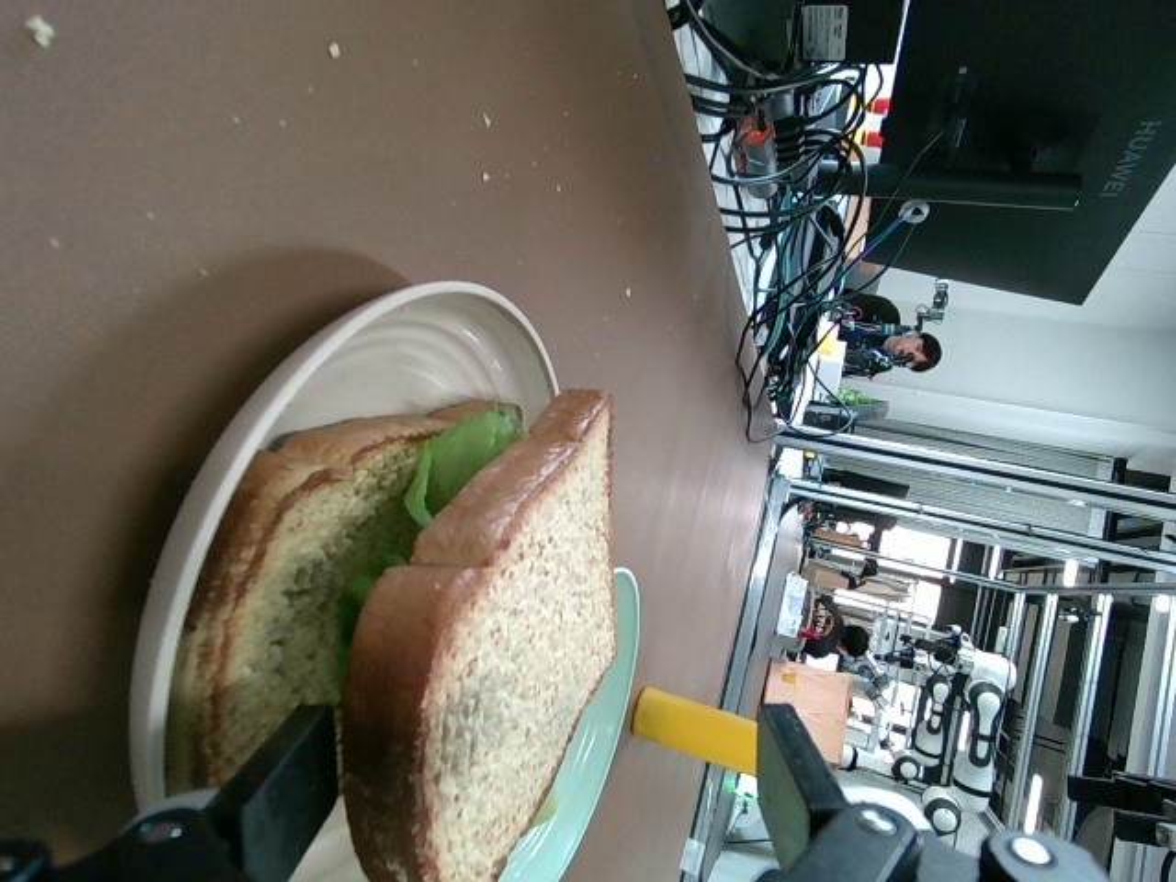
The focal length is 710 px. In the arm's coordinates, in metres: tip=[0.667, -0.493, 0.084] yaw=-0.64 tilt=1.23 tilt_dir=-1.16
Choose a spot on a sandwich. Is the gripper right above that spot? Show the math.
Sandwich: at (427, 596)
Spot straight below the gripper: (490, 697)
Error right in the image ≈ -0.005 m
Error up in the image ≈ 0.036 m
Image right, in the arm's axes = (cos(yaw), sin(yaw)) = (cos(-0.64), sin(-0.64)) = (0.802, -0.597)
Image up, in the arm's axes = (-sin(yaw), cos(yaw)) = (0.597, 0.802)
Move = error right × image right + error up × image up = -0.005 × (0.802, -0.597) + 0.036 × (0.597, 0.802) = (0.017, 0.032) m
Goal = tip + move = (0.667, -0.493) + (0.017, 0.032) = (0.684, -0.461) m
Distance to move = √(0.017² + 0.032²) = 0.036 m
Lined up (within 0.02 m)? 0.036 ≥ 0.02, so no
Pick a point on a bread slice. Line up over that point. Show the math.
Bread slice: at (484, 651)
Spot straight below the gripper: (490, 697)
Error right in the image ≈ 0.001 m
Error up in the image ≈ 0.015 m
Image right, in the arm's axes = (cos(yaw), sin(yaw)) = (cos(-0.64), sin(-0.64)) = (0.802, -0.597)
Image up, in the arm's axes = (-sin(yaw), cos(yaw)) = (0.597, 0.802)
Move = error right × image right + error up × image up = 0.001 × (0.802, -0.597) + 0.015 × (0.597, 0.802) = (0.010, 0.011) m
Goal = tip + move = (0.667, -0.493) + (0.010, 0.011) = (0.677, -0.482) m
Distance to move = √(0.010² + 0.011²) = 0.015 m
Lined up before the move (within 0.02 m)? 0.015 < 0.02, so yes
